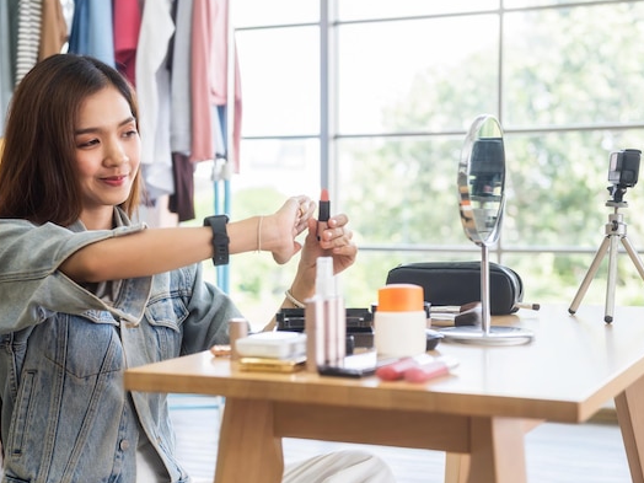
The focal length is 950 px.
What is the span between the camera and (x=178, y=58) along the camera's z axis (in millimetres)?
3391

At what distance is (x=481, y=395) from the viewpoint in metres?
0.89

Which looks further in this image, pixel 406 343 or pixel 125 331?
pixel 125 331

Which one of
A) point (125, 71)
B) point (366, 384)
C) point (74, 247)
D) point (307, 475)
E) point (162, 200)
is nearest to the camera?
point (366, 384)

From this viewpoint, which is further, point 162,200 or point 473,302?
point 162,200

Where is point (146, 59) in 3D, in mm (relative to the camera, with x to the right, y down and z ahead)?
(-610, -633, 3330)

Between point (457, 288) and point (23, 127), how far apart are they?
0.83 metres

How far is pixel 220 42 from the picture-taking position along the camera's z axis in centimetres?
355

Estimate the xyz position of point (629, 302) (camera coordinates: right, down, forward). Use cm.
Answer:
(214, 43, 660)

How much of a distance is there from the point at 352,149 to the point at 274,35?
330 cm

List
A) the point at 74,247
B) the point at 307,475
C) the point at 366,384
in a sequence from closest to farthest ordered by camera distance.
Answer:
the point at 366,384
the point at 74,247
the point at 307,475

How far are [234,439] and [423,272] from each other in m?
0.79

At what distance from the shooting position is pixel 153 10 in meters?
3.36

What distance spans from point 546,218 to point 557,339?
6.62m

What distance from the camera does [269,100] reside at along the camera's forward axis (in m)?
4.72

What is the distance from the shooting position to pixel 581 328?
1.48 meters

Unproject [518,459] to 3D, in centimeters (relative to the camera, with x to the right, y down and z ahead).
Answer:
(21, 23, 100)

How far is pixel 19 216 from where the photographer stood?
1.37 meters

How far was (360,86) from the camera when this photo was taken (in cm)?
529

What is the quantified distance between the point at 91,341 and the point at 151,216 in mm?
2746

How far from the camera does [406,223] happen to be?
7906 millimetres

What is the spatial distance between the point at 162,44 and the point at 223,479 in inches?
97.8

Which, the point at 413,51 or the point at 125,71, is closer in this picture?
the point at 125,71
